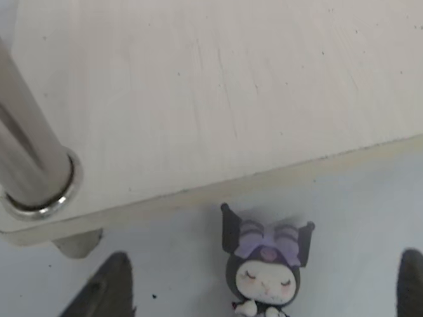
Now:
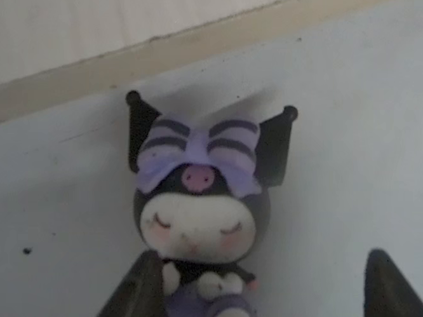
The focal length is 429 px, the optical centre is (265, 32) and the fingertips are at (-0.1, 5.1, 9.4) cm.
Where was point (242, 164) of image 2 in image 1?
[293, 248]
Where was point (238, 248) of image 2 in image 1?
[288, 295]
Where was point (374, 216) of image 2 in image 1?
[359, 292]
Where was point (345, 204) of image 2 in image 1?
[342, 283]
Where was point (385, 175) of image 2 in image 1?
[366, 268]
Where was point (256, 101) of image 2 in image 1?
[294, 218]
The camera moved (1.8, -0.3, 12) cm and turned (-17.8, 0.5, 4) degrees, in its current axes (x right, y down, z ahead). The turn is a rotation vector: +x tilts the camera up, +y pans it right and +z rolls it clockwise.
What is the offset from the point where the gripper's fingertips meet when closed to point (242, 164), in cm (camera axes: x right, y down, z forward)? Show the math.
In image 1: (293, 248)
Lens distortion: small, but non-square pixels can throw off triangulation
Estimated depth: about 10.6 cm
Right of the camera: about -0.6 cm
Down from the camera: about 3.1 cm
Offset = (right, down, depth) - fingertips = (-0.6, 3.1, 10.6) - (-0.1, 5.1, 9.4) = (-0.5, -2.0, 1.2) cm
If I closed now, would that point be between the fingertips? no
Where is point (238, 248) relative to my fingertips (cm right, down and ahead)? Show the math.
In image 1: (288, 295)
Lens distortion: small, but non-square pixels can throw off triangulation
Estimated depth: about 10.4 cm
Right of the camera: about -0.7 cm
Down from the camera: about 4.9 cm
Offset = (right, down, depth) - fingertips = (-0.7, 4.9, 10.4) - (-0.1, 5.1, 9.4) = (-0.6, -0.2, 1.0) cm
If I closed now, would that point be between the fingertips? maybe
